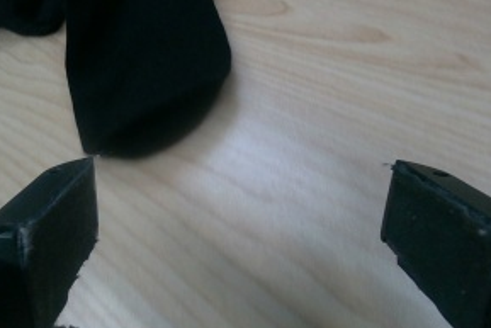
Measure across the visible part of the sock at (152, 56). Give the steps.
Actual size ~ 7.9 cm
Endpoints: (66, 59), (229, 54)
Size in pixels = sqrt((229 - 66)**2 + (59 - 54)**2) = 163 px
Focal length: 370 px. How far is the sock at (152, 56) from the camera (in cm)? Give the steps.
Distance from the camera = focal length * actual size / size in pixels = 370 * 7.9 / 163 = 17.9 cm
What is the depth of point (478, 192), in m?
0.076
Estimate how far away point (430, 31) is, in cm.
16.2
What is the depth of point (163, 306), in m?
0.130
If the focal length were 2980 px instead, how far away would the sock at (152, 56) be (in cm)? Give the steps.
Distance from the camera = focal length * actual size / size in pixels = 2980 * 7.9 / 163 = 144.4 cm
